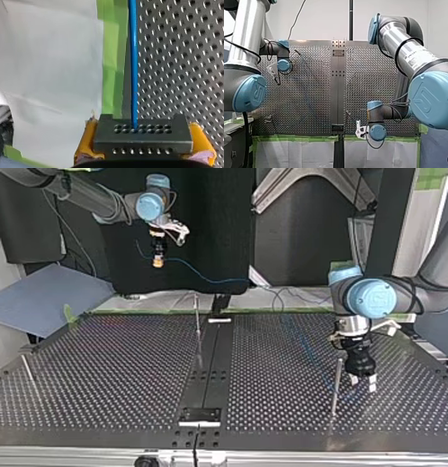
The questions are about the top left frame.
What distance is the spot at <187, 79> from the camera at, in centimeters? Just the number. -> 42.4
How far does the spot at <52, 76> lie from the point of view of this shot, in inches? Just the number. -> 22.0
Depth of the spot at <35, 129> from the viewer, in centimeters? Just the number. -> 68.3
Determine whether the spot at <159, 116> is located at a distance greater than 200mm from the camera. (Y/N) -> Y.
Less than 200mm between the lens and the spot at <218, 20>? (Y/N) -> N.
